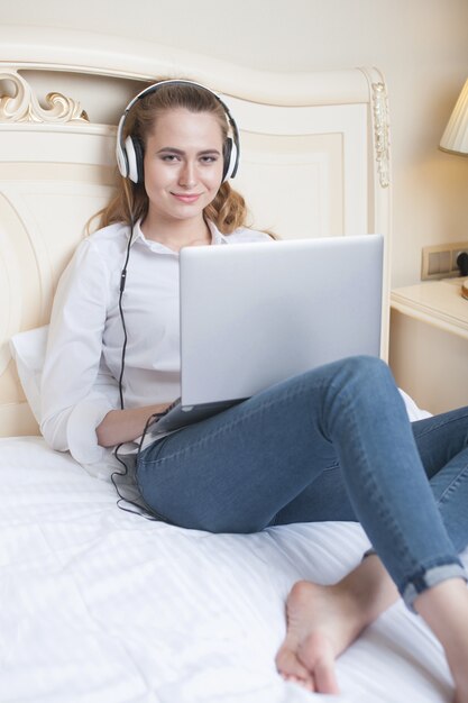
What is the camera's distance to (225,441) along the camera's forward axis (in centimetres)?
107

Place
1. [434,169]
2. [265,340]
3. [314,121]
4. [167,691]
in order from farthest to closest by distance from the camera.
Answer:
[434,169], [314,121], [265,340], [167,691]

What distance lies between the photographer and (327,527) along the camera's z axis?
1.20m

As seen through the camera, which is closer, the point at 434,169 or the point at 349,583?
the point at 349,583

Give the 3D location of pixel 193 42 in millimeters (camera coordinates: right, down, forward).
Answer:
(-86, -655, 1657)

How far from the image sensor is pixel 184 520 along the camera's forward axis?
1175 mm

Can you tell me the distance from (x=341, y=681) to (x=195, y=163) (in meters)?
0.90

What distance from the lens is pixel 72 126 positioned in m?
1.47

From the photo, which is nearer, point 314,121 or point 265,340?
point 265,340

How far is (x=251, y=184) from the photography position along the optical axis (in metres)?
1.67

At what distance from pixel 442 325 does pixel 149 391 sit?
743mm

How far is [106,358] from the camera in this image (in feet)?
4.66

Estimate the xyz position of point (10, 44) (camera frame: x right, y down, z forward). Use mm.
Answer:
(-396, -545, 1389)

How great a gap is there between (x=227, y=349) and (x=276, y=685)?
40 centimetres

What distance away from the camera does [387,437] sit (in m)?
0.91

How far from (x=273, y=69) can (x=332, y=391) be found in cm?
104

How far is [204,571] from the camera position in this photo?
106 cm

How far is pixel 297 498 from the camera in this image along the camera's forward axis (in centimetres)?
123

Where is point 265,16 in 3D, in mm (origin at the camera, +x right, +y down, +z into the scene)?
(69, -734, 1715)

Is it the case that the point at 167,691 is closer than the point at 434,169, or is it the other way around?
the point at 167,691

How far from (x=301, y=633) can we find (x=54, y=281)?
845mm

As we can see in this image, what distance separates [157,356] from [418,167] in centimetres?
99

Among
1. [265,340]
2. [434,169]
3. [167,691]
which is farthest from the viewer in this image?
[434,169]
